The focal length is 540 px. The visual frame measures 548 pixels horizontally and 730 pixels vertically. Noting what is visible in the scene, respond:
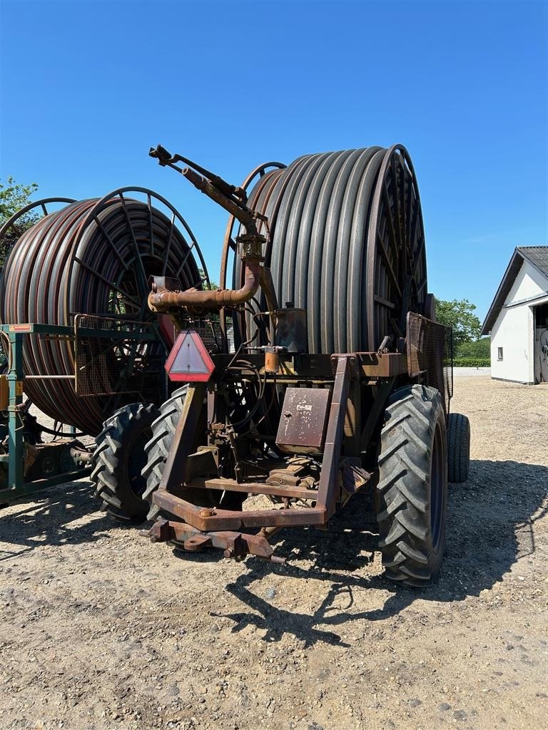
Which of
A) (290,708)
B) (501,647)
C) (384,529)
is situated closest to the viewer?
(290,708)

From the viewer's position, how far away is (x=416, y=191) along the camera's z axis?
6461 mm

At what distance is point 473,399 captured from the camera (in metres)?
18.9

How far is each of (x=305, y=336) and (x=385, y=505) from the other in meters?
1.56

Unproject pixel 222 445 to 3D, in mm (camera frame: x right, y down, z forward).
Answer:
(-423, 672, 4445)

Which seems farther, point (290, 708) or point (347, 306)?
point (347, 306)

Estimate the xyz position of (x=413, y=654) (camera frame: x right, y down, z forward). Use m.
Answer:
(0.81, 1.67, 3.10)

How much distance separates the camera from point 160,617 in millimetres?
3592

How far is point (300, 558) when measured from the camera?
4516 mm

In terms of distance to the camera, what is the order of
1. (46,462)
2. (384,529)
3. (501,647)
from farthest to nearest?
(46,462), (384,529), (501,647)

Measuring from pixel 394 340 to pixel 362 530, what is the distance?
1960mm

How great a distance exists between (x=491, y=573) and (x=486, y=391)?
19289 millimetres

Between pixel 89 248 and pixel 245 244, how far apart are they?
3.41 m

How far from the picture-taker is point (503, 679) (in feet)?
9.41

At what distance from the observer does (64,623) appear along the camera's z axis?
11.7ft

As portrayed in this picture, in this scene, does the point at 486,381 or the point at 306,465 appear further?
the point at 486,381

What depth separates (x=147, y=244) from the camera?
317 inches

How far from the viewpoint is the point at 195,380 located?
169 inches

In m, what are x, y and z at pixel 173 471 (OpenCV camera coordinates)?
(-0.76, 0.80, 4.04)

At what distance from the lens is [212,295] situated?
13.5 feet

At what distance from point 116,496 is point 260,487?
2201 mm

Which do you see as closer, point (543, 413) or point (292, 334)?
point (292, 334)

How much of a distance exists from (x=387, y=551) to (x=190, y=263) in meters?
6.58
